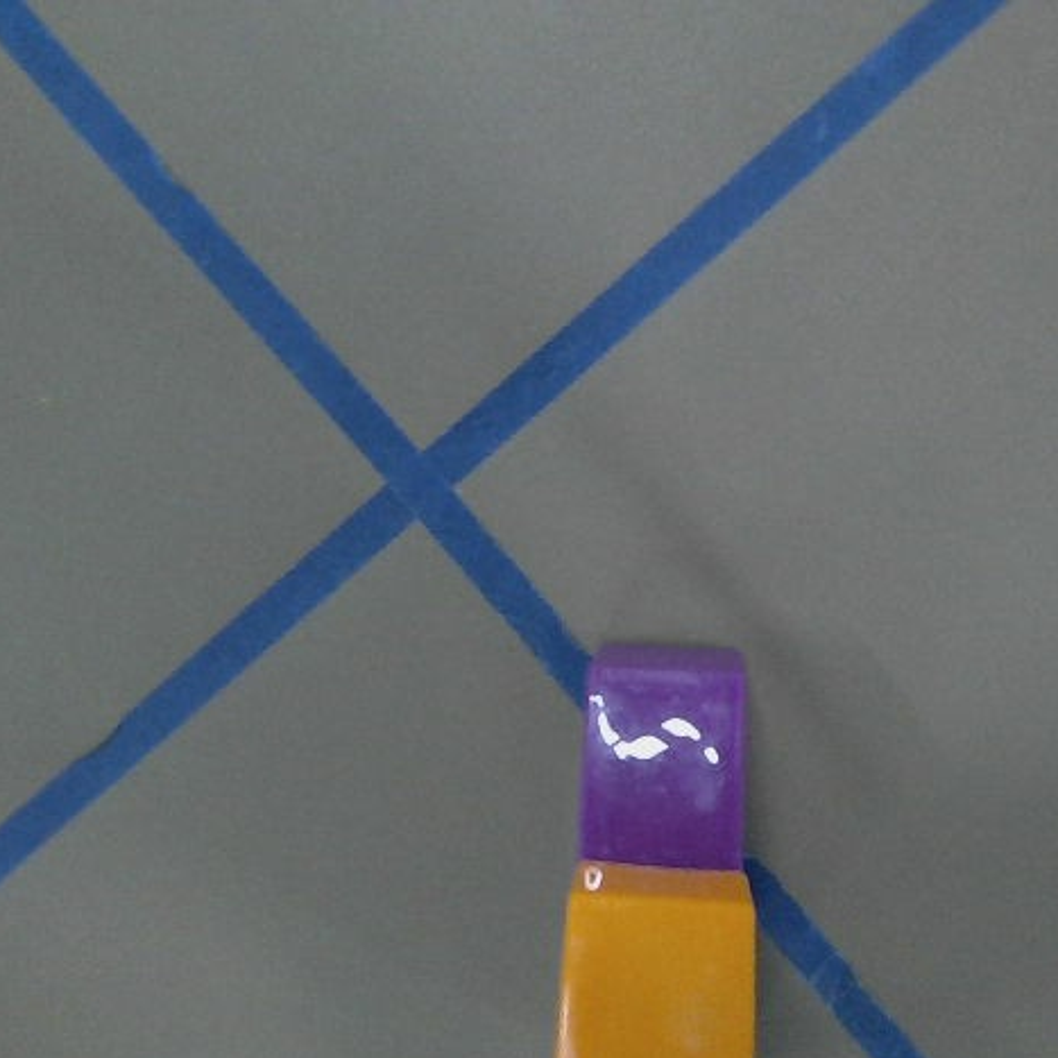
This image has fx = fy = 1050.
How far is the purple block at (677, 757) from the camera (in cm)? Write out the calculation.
True size ≈ 3.0 cm
Endpoints: (583, 754), (743, 760)
Size in the image = √((743 - 583)² + (760 - 754)²) = 160 px
Distance from the camera = focal length · true size / size in the image = 1050 · 3.0 / 160 = 19.7 cm
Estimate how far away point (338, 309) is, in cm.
22.2
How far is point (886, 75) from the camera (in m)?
0.206
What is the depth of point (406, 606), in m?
0.228
